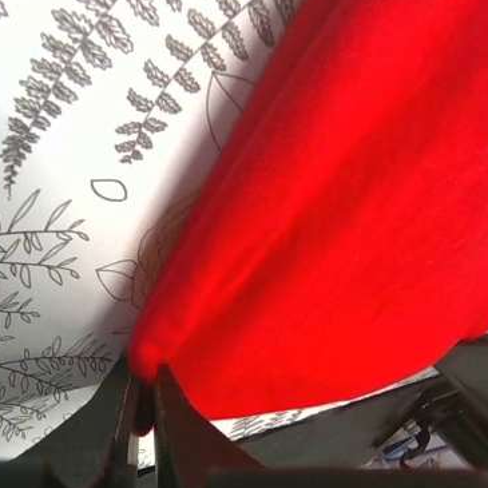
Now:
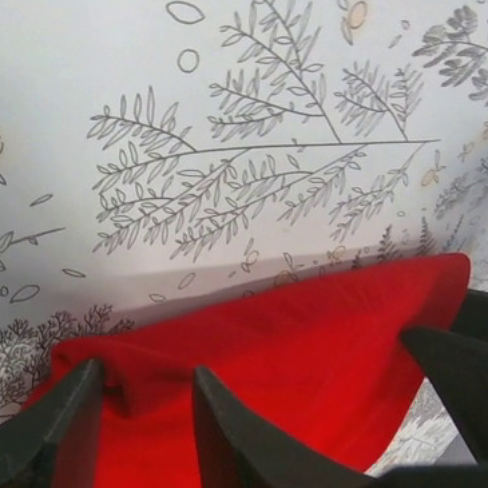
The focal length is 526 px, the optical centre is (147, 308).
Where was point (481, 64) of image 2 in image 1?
out of view
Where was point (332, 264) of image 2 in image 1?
out of view
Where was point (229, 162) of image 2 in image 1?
out of view
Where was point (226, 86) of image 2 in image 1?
out of view
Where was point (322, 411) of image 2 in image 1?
out of view
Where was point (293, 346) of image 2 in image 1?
out of view
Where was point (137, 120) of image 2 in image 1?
out of view
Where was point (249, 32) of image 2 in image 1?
out of view
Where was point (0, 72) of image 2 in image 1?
out of view
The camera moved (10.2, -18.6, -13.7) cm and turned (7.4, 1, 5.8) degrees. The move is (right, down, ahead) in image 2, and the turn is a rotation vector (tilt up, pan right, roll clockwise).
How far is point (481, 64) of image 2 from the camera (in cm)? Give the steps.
Same point in image 1: out of view, so can't triangulate
Depth by eye ≈ 20.7 cm
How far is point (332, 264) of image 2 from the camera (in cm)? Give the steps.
Same point in image 1: out of view, so can't triangulate
Depth by eye ≈ 23.0 cm
